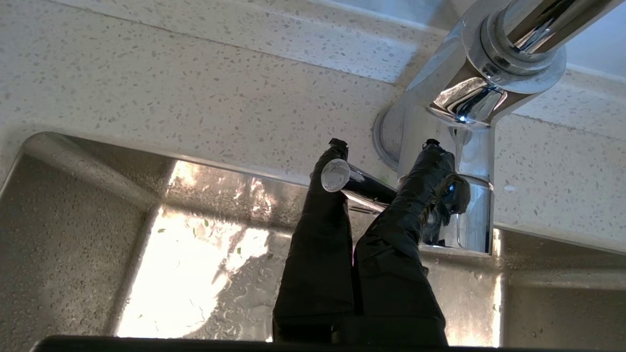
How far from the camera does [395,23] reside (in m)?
0.194

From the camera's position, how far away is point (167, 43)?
0.221 meters

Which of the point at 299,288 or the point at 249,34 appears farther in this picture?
the point at 249,34

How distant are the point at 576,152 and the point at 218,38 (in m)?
0.279

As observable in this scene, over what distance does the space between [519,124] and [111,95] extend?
0.293 meters

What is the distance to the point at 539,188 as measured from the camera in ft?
0.772

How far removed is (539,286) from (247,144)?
375mm

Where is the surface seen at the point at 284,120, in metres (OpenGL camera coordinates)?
(-0.019, 0.042, -0.221)

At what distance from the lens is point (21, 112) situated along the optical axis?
7.99 inches

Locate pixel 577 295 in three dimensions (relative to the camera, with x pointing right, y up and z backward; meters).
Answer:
(0.273, -0.117, -0.326)

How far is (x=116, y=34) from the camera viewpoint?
219mm

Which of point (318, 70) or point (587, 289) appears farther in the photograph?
point (587, 289)

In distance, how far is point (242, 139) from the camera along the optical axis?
21.6 cm

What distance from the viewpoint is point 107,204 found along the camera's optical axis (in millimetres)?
305

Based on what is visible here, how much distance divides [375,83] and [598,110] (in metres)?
0.162

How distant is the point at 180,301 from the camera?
37.8 cm

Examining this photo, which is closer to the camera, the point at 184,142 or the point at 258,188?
the point at 184,142

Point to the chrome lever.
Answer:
[357, 183]
